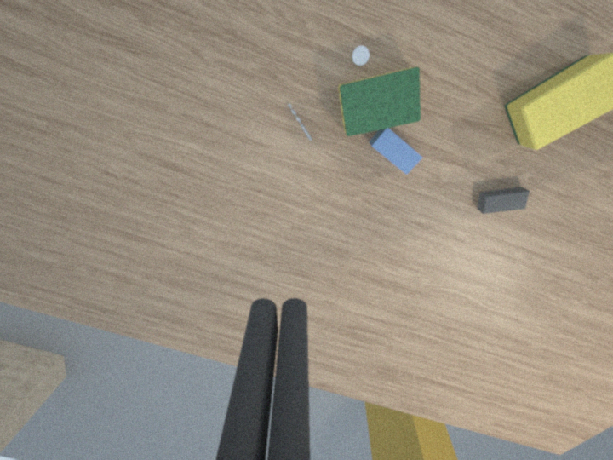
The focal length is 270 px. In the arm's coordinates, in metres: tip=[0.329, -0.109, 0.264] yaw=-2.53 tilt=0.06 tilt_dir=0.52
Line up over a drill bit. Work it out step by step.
Drill bit: at (301, 124)
Going straight down, the gripper lands at: (310, 148)
Offset right in the image: about -0.012 m
Offset up in the image: about 0.034 m
Image right, in the arm's axes = (cos(yaw), sin(yaw)) = (cos(-2.53), sin(-2.53)) = (-0.819, -0.574)
Image up, in the arm's axes = (-sin(yaw), cos(yaw)) = (0.574, -0.819)
Move = offset right * image right + offset up * image up = -0.012 * (-0.819, -0.574) + 0.034 * (0.574, -0.819) = (0.029, -0.021) m
Target = tip + move = (0.329, -0.109) + (0.029, -0.021) = (0.358, -0.130) m
Length of the move = sqrt(0.029^2 + (-0.021)^2) = 0.036 m
Already lined up (within 0.02 m)? 0.036 >= 0.02, so no
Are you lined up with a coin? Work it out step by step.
Coin: at (360, 55)
Going straight down, the gripper lands at: (310, 148)
Offset right in the image: about 0.062 m
Offset up in the image: about 0.114 m
Image right, in the arm's axes = (cos(yaw), sin(yaw)) = (cos(-2.53), sin(-2.53)) = (-0.819, -0.574)
Image up, in the arm's axes = (-sin(yaw), cos(yaw)) = (0.574, -0.819)
Move = offset right * image right + offset up * image up = 0.062 * (-0.819, -0.574) + 0.114 * (0.574, -0.819) = (0.015, -0.129) m
Target = tip + move = (0.329, -0.109) + (0.015, -0.129) = (0.344, -0.238) m
Length of the move = sqrt(0.015^2 + (-0.129)^2) = 0.130 m
Lined up (within 0.02 m)? 0.130 >= 0.02, so no
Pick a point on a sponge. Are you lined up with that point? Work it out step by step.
Sponge: at (380, 101)
Going straight down, the gripper lands at: (310, 148)
Offset right in the image: about 0.087 m
Offset up in the image: about 0.065 m
Image right, in the arm's axes = (cos(yaw), sin(yaw)) = (cos(-2.53), sin(-2.53)) = (-0.819, -0.574)
Image up, in the arm's axes = (-sin(yaw), cos(yaw)) = (0.574, -0.819)
Move = offset right * image right + offset up * image up = 0.087 * (-0.819, -0.574) + 0.065 * (0.574, -0.819) = (-0.034, -0.103) m
Target = tip + move = (0.329, -0.109) + (-0.034, -0.103) = (0.295, -0.212) m
Length of the move = sqrt((-0.034)^2 + (-0.103)^2) = 0.108 m
Lined up (within 0.02 m)? 0.108 >= 0.02, so no
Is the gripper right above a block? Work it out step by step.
Block: at (395, 150)
Going straight down, the gripper lands at: (310, 148)
Offset right in the image: about 0.115 m
Offset up in the image: about 0.006 m
Image right, in the arm's axes = (cos(yaw), sin(yaw)) = (cos(-2.53), sin(-2.53)) = (-0.819, -0.574)
Image up, in the arm's axes = (-sin(yaw), cos(yaw)) = (0.574, -0.819)
Move = offset right * image right + offset up * image up = 0.115 * (-0.819, -0.574) + 0.006 * (0.574, -0.819) = (-0.091, -0.071) m
Target = tip + move = (0.329, -0.109) + (-0.091, -0.071) = (0.238, -0.180) m
Length of the move = sqrt((-0.091)^2 + (-0.071)^2) = 0.115 m
Lined up (within 0.02 m)? 0.115 >= 0.02, so no
